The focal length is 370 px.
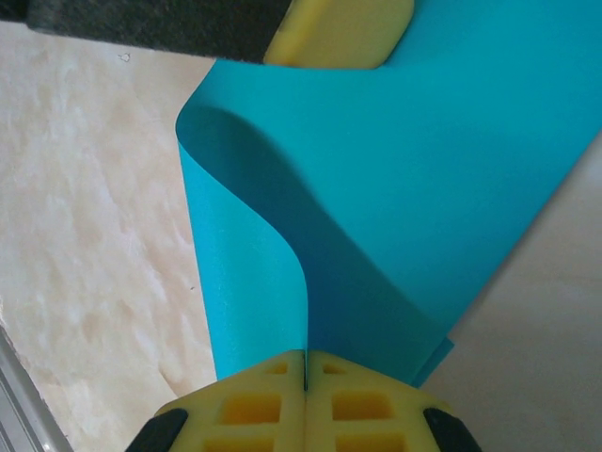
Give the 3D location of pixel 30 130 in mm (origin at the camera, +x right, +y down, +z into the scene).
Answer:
(-138, -51, 186)

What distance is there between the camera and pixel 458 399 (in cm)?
8.5

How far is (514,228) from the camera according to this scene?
0.251 feet

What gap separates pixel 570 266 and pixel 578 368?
0.80 inches

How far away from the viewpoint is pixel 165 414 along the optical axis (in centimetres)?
6.2

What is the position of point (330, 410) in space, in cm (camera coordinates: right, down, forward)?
(0.5, 3.1, 6.4)

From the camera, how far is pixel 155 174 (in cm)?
13.7

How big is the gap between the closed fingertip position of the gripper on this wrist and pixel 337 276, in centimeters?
2.5

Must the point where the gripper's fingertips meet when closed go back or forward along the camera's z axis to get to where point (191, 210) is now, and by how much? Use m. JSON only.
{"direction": "forward", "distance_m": 0.029}

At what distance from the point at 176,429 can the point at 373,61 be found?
8.2cm

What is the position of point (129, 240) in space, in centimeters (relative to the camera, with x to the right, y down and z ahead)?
(-6.8, 0.4, 14.6)

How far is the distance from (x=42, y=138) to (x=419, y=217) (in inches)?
7.32

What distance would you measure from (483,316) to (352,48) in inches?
2.50

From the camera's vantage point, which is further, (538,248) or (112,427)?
(112,427)

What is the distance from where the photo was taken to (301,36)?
2.39 inches

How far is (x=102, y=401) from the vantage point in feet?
0.533

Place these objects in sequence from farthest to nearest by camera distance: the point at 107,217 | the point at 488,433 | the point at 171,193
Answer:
the point at 107,217 > the point at 171,193 > the point at 488,433

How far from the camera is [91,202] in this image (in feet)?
0.524

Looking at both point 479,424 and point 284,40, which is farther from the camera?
point 479,424

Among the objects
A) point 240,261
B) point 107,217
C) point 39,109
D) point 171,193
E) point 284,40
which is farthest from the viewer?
point 39,109

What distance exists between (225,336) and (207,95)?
0.246 feet

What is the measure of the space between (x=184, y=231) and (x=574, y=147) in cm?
11.2

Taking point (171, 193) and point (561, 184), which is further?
point (171, 193)

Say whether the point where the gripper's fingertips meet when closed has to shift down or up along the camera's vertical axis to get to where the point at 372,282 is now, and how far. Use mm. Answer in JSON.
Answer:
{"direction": "up", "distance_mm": 23}

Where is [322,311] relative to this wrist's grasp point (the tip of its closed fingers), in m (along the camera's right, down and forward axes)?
(0.005, -0.014, 0.005)

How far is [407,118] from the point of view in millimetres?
85

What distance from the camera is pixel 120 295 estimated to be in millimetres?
151
